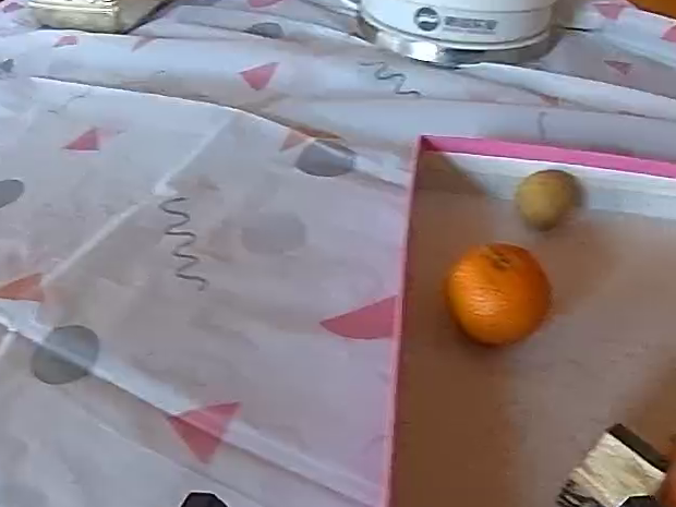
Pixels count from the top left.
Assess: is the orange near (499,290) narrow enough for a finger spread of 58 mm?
yes
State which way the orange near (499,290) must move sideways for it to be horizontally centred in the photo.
left
